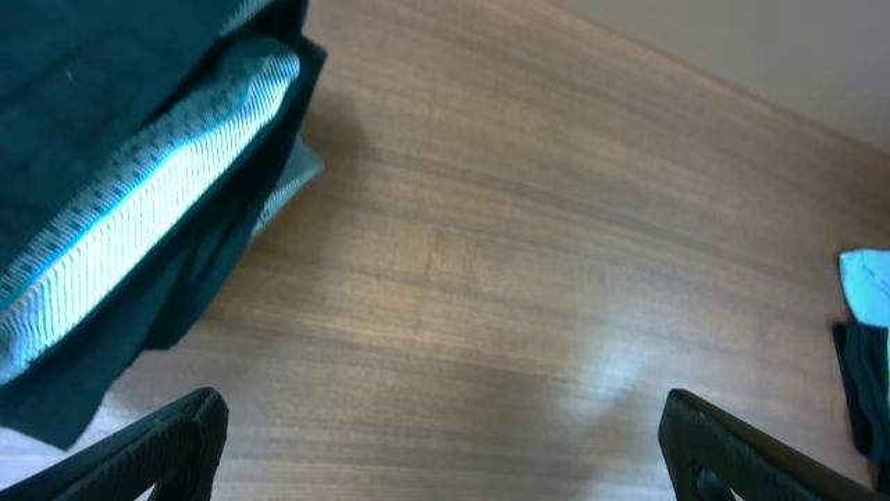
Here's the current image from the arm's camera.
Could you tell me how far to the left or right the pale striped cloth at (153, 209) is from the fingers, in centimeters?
left: 11.8 cm

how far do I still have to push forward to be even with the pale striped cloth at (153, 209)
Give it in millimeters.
100 mm

